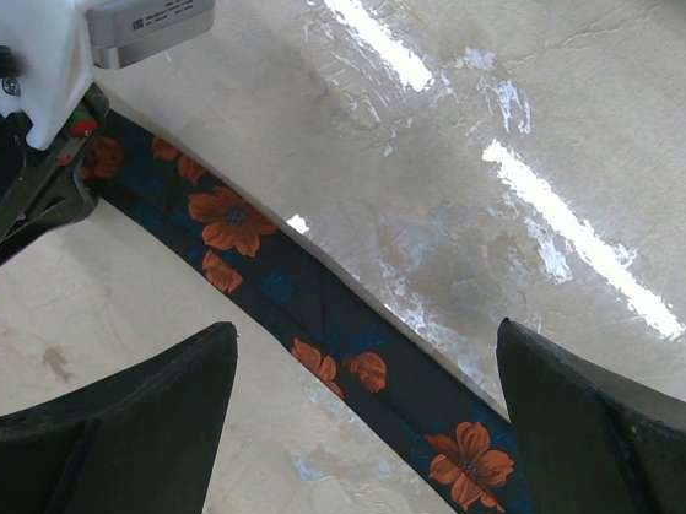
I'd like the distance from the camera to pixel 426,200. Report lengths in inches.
8.9 in.
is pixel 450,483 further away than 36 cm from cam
No.
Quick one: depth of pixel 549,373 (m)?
0.103 m.
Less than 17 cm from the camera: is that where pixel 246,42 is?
No.
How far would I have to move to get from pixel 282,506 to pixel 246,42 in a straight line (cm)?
24.5 cm.
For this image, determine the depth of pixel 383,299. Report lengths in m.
0.237 m.
